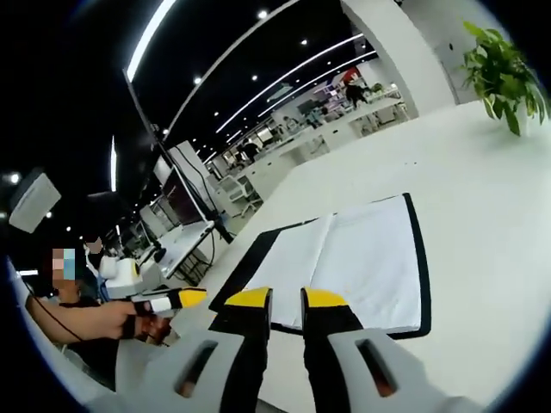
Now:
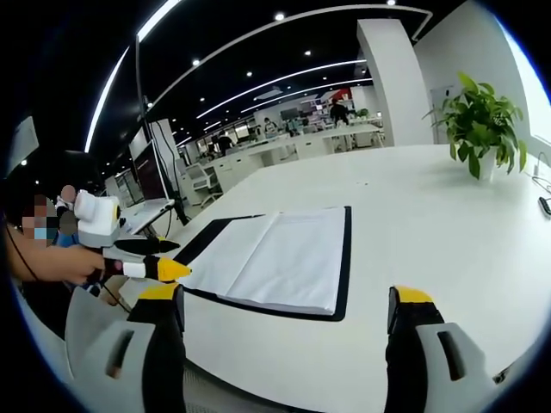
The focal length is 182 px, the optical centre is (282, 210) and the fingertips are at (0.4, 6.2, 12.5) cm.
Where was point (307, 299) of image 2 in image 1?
[392, 317]
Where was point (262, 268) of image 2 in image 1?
[331, 287]
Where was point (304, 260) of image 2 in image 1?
[377, 269]
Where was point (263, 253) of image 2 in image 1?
[327, 266]
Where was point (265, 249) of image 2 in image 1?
[329, 262]
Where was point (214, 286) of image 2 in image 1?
[278, 314]
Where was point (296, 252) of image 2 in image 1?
[366, 260]
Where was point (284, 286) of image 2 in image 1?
[362, 305]
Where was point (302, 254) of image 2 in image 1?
[373, 261]
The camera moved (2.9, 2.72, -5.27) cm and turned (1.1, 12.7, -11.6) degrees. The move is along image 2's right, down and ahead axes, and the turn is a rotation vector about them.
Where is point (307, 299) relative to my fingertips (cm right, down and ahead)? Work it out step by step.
Match in image 1: (392, 317)
Lens distortion: too large to triangulate
Estimated depth ≈ 23.7 cm
Right of the camera ≈ 3.6 cm
Down from the camera ≈ 12.7 cm
From the fingertips = (right, down, depth) - fingertips = (3.6, 12.7, 23.7) - (0.4, 6.2, 12.5) = (3.2, 6.5, 11.2) cm
Between the fingers? no
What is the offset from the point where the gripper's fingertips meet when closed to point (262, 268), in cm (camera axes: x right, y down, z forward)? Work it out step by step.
Match in image 1: (331, 287)
Lens distortion: too large to triangulate
Estimated depth ≈ 33.0 cm
Right of the camera ≈ -3.9 cm
Down from the camera ≈ 11.0 cm
From the fingertips = (right, down, depth) - fingertips = (-3.9, 11.0, 33.0) - (0.4, 6.2, 12.5) = (-4.3, 4.8, 20.5) cm
Between the fingers? no
